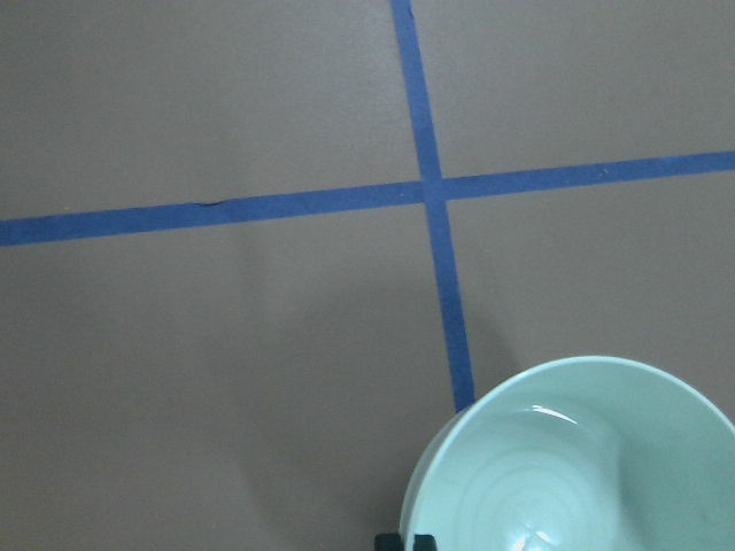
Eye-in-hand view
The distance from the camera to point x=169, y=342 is 209 millimeters.
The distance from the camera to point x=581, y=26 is 259 millimeters.
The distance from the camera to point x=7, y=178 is 203 millimeters.
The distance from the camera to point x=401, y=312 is 228 millimeters.
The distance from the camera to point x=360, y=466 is 218 millimeters.
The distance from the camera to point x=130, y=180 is 212 millimeters.
